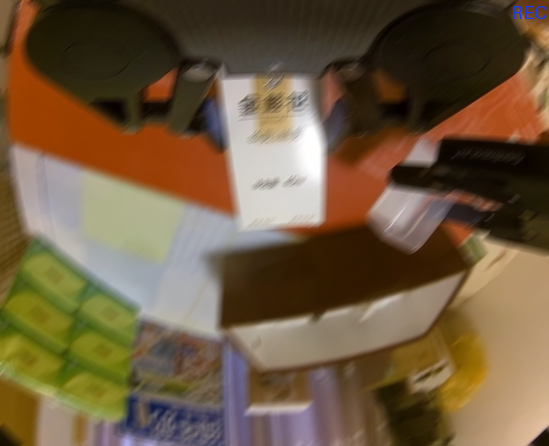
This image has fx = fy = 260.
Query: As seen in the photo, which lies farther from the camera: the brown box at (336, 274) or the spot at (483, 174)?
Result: The brown box at (336, 274)
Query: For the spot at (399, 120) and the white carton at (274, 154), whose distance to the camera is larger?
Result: The white carton at (274, 154)
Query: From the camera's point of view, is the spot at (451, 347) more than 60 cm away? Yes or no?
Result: Yes
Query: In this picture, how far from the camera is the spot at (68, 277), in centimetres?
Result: 33.6 cm
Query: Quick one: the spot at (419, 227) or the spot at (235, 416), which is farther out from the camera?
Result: The spot at (235, 416)
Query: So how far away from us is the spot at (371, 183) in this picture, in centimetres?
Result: 30.8 cm
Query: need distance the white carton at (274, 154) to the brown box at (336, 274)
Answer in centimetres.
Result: 21.6 cm
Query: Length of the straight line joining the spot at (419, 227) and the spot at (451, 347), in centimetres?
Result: 148.6 cm
